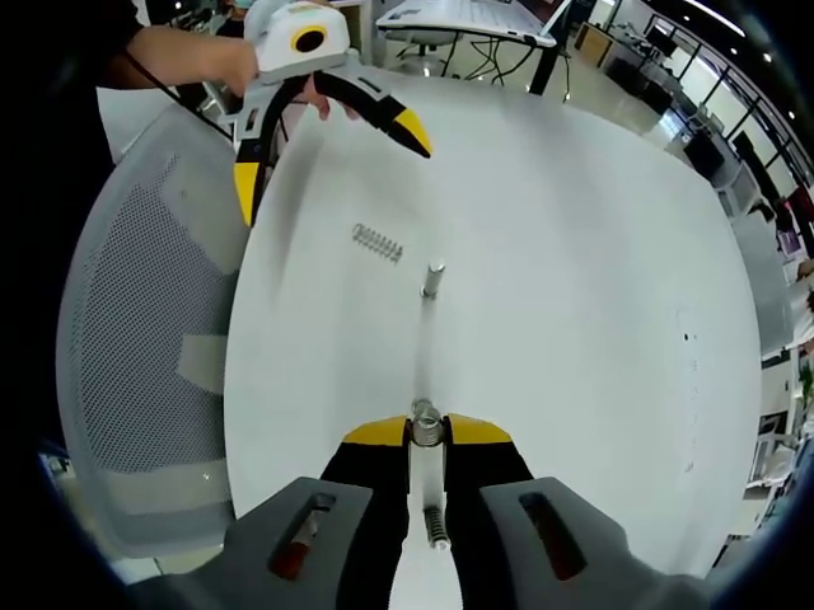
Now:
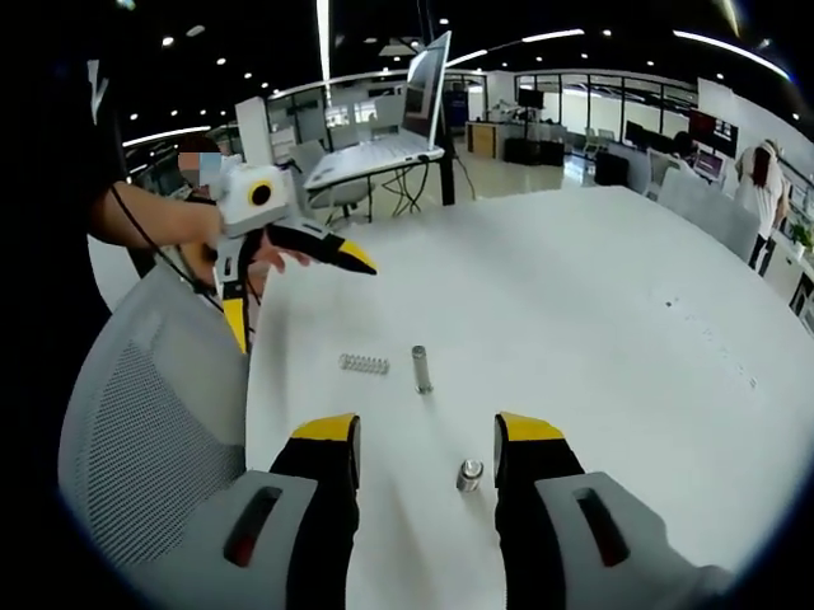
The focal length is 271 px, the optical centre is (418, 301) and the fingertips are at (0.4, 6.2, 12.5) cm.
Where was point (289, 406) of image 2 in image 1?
[288, 263]
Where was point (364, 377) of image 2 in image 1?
[373, 256]
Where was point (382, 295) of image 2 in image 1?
[428, 173]
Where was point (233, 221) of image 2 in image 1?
[268, 68]
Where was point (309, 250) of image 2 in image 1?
[360, 109]
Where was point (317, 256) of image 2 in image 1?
[367, 117]
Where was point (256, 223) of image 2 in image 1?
[299, 69]
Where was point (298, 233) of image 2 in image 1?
[351, 86]
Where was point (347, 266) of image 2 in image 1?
[399, 138]
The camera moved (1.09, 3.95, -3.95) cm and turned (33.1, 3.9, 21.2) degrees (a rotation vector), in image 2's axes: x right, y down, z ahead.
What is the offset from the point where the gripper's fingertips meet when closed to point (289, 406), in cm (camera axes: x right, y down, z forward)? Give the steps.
Same point in image 1: (288, 263)
Lens distortion: too large to triangulate
Depth by eye: about 24.3 cm
Right of the camera: about -13.4 cm
Down from the camera: about 10.9 cm
From the fingertips = (right, down, depth) - fingertips = (-13.4, 10.9, 24.3) - (0.4, 6.2, 12.5) = (-13.8, 4.7, 11.8) cm
If I closed now, would that point be between the fingertips? no
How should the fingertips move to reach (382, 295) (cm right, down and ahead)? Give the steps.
Same point in image 1: (428, 173)
Lens distortion: too large to triangulate
Depth by eye: about 37.3 cm
Right of the camera = (x - centre x) * depth / focal length = (382 - 418) * 37.3 / 271 = -5.0 cm
Down from the camera = (y - centre y) * depth / focal length = (295 - 301) * 37.3 / 271 = -0.8 cm
From the fingertips = (right, down, depth) - fingertips = (-5.0, -0.8, 37.3) - (0.4, 6.2, 12.5) = (-5.4, -7.0, 24.8) cm
If I closed now, would that point be between the fingertips? no
